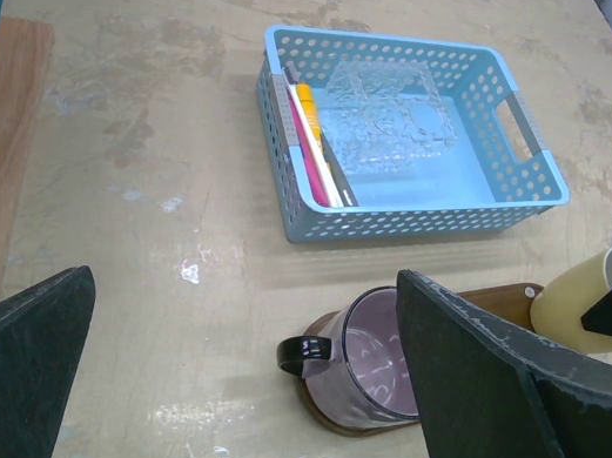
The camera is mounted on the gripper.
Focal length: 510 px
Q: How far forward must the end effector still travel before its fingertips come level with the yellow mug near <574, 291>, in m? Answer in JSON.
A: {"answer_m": 0.146}
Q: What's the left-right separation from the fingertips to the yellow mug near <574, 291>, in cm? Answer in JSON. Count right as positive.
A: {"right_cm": 27.0}
